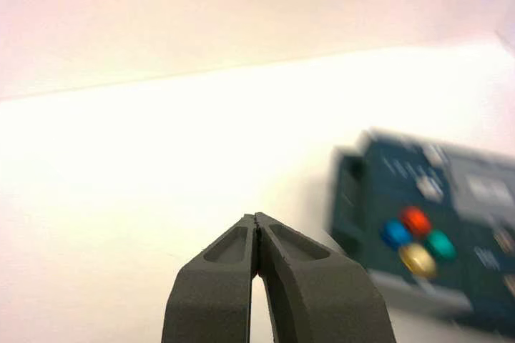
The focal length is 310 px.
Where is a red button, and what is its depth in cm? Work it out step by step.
Pixel: (415, 221)
Endpoints: (404, 208), (426, 233)
Size in the image = sqrt((426 - 404)^2 + (233 - 208)^2) = 33 px
True size ≈ 3.7 cm
Depth = focal length * true size / size in the image = 310 * 3.7 / 33 = 34.8 cm
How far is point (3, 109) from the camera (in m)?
0.526
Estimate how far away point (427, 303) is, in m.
0.324
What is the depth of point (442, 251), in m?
0.338
